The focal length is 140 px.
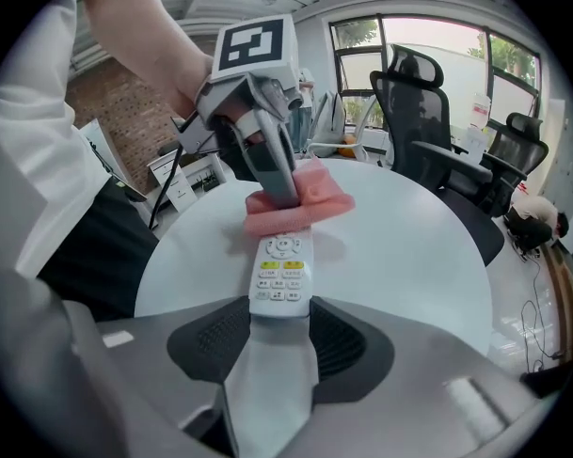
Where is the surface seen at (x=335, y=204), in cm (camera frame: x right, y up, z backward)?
(4.6, 2.3, -12.8)

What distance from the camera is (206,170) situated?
197.4cm

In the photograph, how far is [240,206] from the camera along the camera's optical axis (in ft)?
0.81

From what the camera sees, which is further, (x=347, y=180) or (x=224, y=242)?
(x=347, y=180)

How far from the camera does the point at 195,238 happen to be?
199 millimetres

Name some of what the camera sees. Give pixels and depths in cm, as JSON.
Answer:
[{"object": "white remote control", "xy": [281, 269], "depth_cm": 11.8}]

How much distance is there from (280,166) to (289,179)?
1.4 cm

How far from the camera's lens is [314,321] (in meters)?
0.10

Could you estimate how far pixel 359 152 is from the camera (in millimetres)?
755

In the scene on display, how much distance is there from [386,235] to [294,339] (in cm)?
14.7

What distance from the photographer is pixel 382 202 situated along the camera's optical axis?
0.619 feet

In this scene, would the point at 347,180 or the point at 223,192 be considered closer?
the point at 347,180

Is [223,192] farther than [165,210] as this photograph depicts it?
No

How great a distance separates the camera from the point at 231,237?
192mm

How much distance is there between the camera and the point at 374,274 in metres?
0.12

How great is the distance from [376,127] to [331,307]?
3.49 m

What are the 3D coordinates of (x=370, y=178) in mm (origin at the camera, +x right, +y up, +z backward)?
(160, 96, -240)

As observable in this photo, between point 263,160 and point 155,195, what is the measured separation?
102.17 inches
